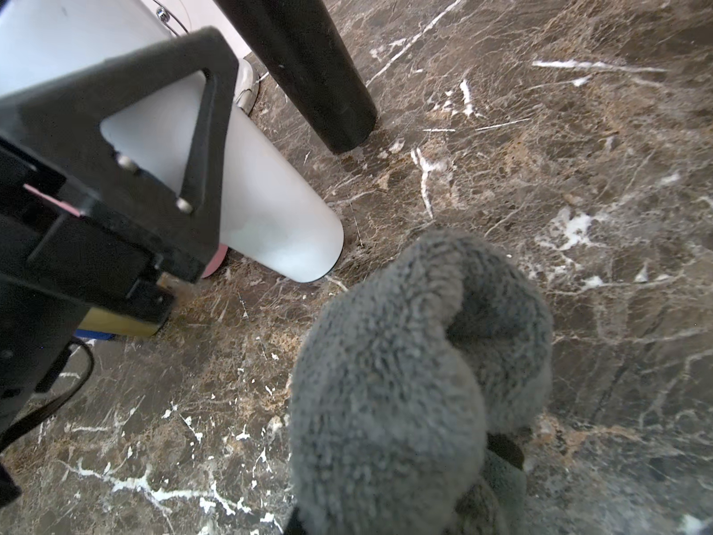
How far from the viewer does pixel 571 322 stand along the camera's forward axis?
181 millimetres

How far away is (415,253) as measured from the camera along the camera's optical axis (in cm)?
6.8

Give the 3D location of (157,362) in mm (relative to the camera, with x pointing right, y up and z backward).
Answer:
(-231, -103, -345)

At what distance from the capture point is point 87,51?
9.5 cm

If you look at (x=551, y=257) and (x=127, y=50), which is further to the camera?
(x=551, y=257)

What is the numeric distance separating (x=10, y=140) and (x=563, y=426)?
24.6 centimetres

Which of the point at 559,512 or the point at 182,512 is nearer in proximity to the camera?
the point at 559,512

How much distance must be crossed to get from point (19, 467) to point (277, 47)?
608mm

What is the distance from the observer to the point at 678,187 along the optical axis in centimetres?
17.7

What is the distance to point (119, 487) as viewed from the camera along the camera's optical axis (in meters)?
0.31

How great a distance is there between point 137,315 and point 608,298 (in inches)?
9.29

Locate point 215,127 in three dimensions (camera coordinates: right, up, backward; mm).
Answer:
(-55, 50, -114)

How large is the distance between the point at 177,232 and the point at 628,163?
259 mm

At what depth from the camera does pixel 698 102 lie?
0.19 m

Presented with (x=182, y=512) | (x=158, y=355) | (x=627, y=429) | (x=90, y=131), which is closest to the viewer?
(x=90, y=131)

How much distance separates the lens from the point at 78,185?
7.8 cm

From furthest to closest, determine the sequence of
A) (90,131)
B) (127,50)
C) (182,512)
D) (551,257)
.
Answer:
(182,512), (551,257), (127,50), (90,131)

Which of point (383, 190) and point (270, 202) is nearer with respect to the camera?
point (270, 202)

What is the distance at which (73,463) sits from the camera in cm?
35.9

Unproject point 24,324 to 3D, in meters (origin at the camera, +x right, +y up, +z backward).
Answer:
(-0.103, -0.017, -0.092)

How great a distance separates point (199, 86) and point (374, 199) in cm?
18.1

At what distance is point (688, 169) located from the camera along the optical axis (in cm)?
17.8

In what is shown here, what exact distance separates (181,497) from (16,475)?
1.124 feet
